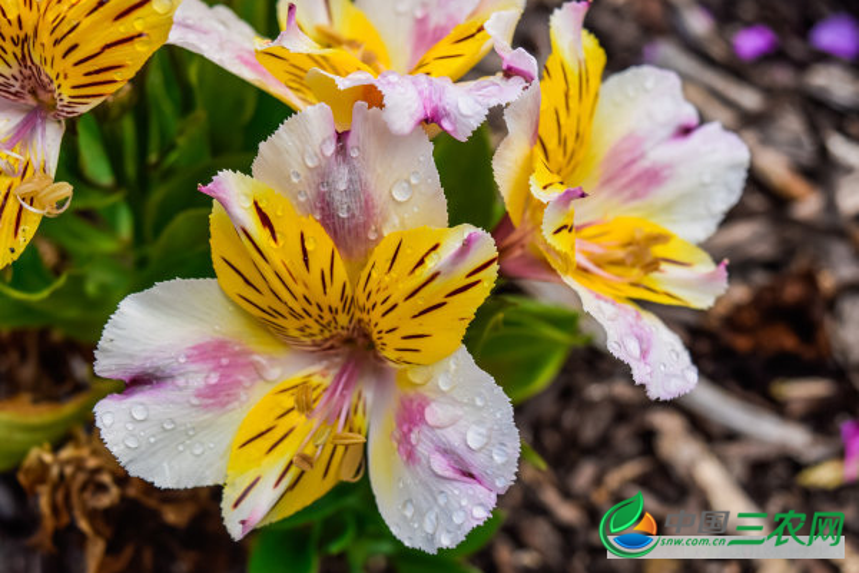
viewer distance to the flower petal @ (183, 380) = 17.6 cm.
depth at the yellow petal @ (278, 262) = 17.4 cm.
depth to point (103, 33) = 17.6 cm.
